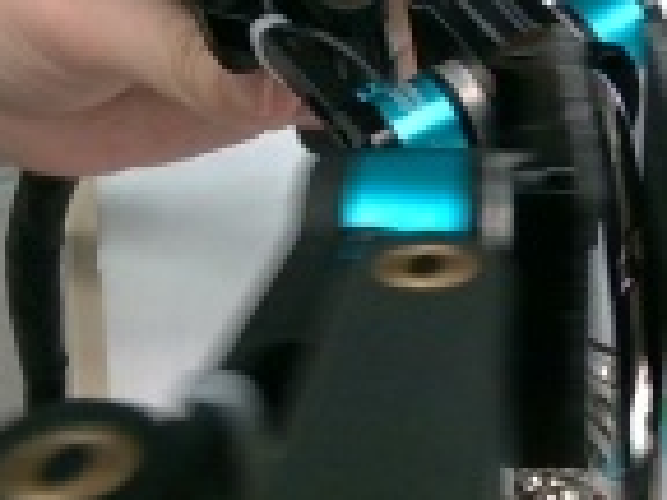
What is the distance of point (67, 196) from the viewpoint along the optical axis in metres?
0.41

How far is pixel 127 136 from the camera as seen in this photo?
0.854 ft

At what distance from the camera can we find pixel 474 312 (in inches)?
2.67

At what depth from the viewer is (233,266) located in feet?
1.13

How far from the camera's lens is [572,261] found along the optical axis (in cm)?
8.1

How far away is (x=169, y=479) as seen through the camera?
5.9cm

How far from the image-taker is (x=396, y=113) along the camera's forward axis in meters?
0.14

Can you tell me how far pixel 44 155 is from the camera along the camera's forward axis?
10.62 inches

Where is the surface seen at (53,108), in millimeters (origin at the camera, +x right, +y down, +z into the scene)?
(-63, -33, 248)

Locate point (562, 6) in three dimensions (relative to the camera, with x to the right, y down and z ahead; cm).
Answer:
(3.7, -3.9, 15.7)

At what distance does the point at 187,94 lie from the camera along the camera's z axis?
211 mm

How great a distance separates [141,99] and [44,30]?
0.101 ft

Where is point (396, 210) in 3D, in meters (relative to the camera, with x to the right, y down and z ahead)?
(0.005, -0.003, 0.083)

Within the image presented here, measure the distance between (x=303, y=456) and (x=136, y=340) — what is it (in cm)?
28.1
